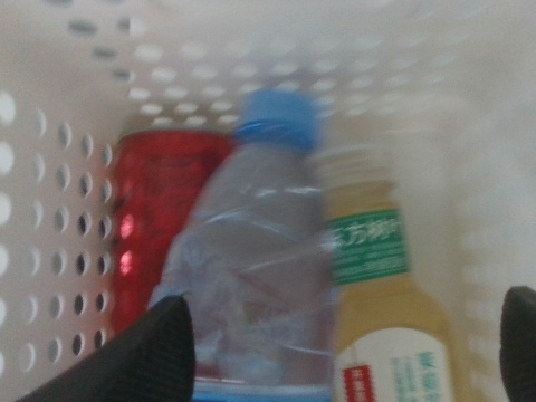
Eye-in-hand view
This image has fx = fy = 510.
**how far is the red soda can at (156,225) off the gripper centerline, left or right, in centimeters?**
left by 7.6 centimeters

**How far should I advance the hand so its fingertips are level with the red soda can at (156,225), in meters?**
0.094 meters

